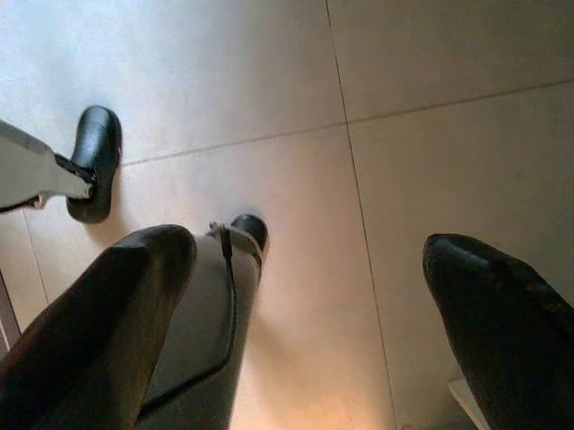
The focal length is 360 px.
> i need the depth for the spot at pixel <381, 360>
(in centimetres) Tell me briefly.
64.6cm, roughly.
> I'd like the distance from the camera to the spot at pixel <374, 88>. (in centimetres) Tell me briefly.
Around 59.6cm.
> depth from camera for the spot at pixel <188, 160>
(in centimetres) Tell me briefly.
Maybe 59.7cm.
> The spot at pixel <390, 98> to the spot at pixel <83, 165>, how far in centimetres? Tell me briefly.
approx 50.1cm
